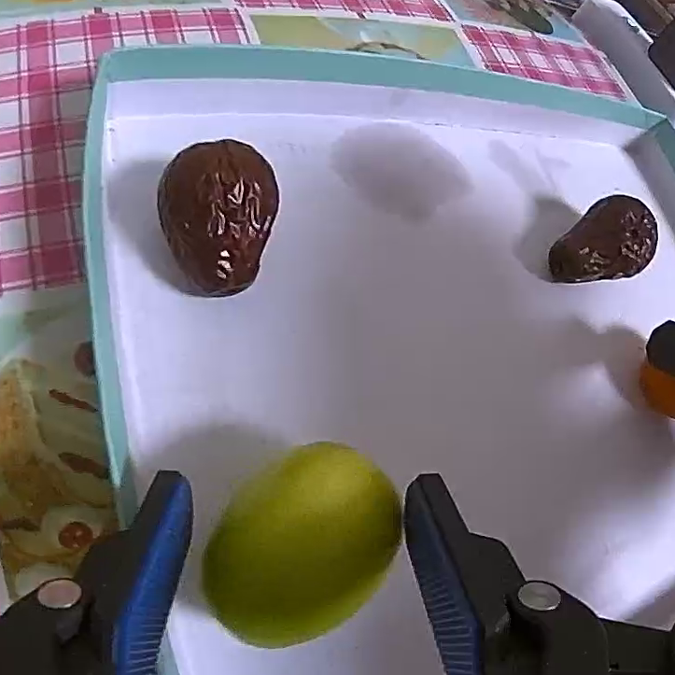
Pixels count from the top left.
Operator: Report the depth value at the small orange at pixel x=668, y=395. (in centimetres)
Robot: 18.5 centimetres.
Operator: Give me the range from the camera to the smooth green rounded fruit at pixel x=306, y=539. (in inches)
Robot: 4.1 inches.
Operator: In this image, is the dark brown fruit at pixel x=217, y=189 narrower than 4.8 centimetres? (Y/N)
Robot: Y.
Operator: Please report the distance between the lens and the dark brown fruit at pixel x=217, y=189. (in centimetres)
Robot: 14.9 centimetres.
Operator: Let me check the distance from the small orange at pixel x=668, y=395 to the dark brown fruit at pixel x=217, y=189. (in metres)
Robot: 0.179 metres.
